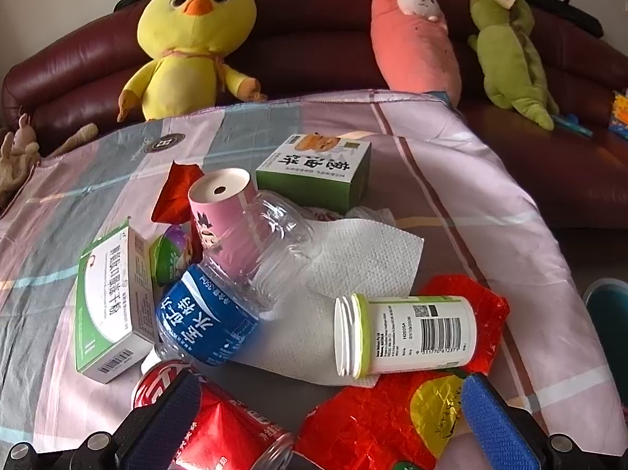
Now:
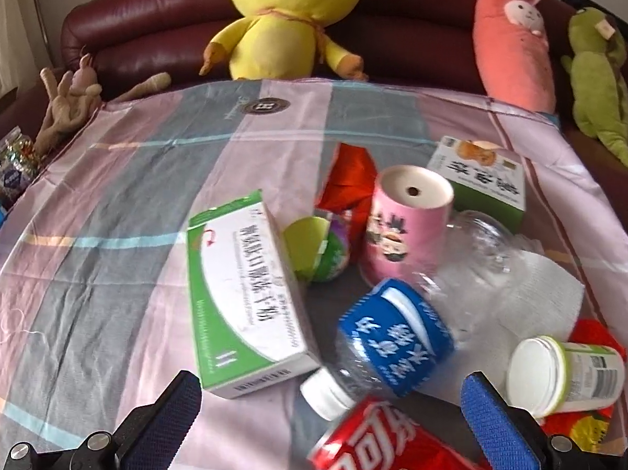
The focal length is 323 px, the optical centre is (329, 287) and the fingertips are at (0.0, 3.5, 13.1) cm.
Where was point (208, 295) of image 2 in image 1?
[85, 304]
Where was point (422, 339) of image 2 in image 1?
[202, 307]
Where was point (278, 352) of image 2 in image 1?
[117, 335]
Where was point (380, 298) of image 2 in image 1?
[180, 281]
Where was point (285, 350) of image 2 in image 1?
[121, 332]
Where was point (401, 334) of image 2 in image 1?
[186, 305]
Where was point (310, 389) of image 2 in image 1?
[146, 365]
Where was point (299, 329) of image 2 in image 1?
[131, 315]
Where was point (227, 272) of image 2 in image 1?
[97, 284]
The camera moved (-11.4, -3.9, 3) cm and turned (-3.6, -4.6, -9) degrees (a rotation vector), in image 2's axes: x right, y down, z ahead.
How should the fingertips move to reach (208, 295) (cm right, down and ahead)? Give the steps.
In image 1: (85, 304)
Lens distortion: too large to triangulate
Depth by eye: about 21.3 cm
Right of the camera: about -8.3 cm
Down from the camera: about 0.6 cm
Offset = (right, down, depth) - fingertips = (-8.3, 0.6, 21.3) - (0.0, 3.5, 13.1) = (-8.3, -2.9, 8.2) cm
If I closed now, would that point be between the fingertips? no
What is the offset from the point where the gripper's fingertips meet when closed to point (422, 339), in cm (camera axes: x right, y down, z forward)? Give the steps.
In image 1: (202, 307)
Lens distortion: small
Without the rotation = (202, 307) rotated by (3.6, 4.6, 9) degrees = (231, 269)
Shift in x = 231 - 422 = -191 px
Pixels from centre = 231 - 329 = -98 px
Depth = (focal length * move right - pixels from centre * move ahead) / shift = (323 * (-11.4) - (-98) * 3) / (-191) = (-3682.2 - (-294)) / (-191) = -3388.2 / (-191) = 17.7 cm
Right of the camera: about 5.3 cm
Down from the camera: about 3.0 cm
Offset = (right, down, depth) - fingertips = (5.3, 3.0, 17.7) - (0.0, 3.5, 13.1) = (5.3, -0.5, 4.6) cm
If I closed now, would that point be between the fingertips? no
